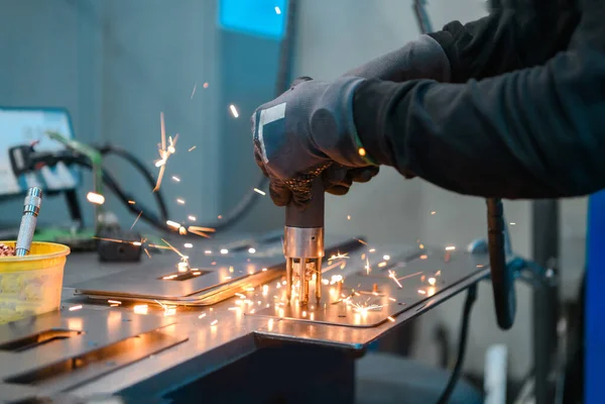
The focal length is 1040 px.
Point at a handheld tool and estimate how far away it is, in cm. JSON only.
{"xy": [305, 244], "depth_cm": 106.4}
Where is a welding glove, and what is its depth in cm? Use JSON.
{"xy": [310, 140], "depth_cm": 100.5}
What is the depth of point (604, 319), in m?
1.405
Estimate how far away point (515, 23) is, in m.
1.231
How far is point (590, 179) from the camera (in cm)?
91.2
